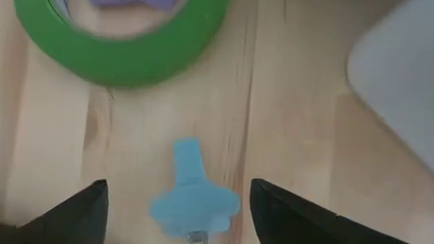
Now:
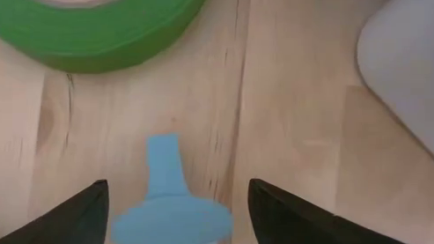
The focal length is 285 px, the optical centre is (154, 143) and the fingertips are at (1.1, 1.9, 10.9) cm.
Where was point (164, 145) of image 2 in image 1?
[188, 145]
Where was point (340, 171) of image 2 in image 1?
[333, 167]
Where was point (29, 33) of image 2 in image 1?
[82, 60]
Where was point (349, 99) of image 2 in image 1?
[340, 106]
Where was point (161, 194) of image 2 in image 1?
[185, 183]
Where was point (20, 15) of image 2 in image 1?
[76, 47]
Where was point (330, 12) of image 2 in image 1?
[325, 34]
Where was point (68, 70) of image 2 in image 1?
[108, 86]
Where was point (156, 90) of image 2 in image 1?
[179, 100]
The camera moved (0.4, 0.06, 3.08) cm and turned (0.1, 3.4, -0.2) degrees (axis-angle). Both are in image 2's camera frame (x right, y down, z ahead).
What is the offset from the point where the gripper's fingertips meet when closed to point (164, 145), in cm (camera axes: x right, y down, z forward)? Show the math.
Match in image 1: (188, 145)
Lens distortion: small
Without the rotation = (188, 145) rotated by (-0.1, -3.4, 0.2) degrees = (171, 146)
Parallax in x = 171 - 164 = 7 px, too small to triangulate
Depth by eye ≈ 10.2 cm
Right of the camera = (x - centre x) × depth / focal length = (164 - 154) × 10.2 / 285 = 0.4 cm
Down from the camera = (y - centre y) × depth / focal length = (145 - 143) × 10.2 / 285 = 0.1 cm
Offset = (right, down, depth) - fingertips = (0.4, 0.1, 10.2) - (1.1, 1.9, 10.9) = (-0.7, -1.8, -0.7) cm
Would the fingertips close on that exact spot? no
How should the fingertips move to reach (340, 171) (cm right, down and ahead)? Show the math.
Match in image 1: (333, 167)
Lens distortion: small
Without the rotation = (333, 167) rotated by (-0.1, -3.4, 0.2) degrees = (310, 167)
Parallax in x = 310 - 340 = -30 px
Pixels from centre = 310 - 154 = 156 px
Depth = (focal length × move right - pixels from centre × move ahead) / parallax = (285 × 0.4 - 156 × 3.08) / (-30) = (114 - 480.48) / (-30) = -366.48 / (-30) = 12.2 cm
Right of the camera = (x - centre x) × depth / focal length = (340 - 154) × 12.2 / 285 = 8.0 cm
Down from the camera = (y - centre y) × depth / focal length = (171 - 143) × 12.2 / 285 = 1.2 cm
Offset = (right, down, depth) - fingertips = (8.0, 1.2, 12.2) - (1.1, 1.9, 10.9) = (6.9, -0.7, 1.3) cm
Would the fingertips close on that exact spot? no
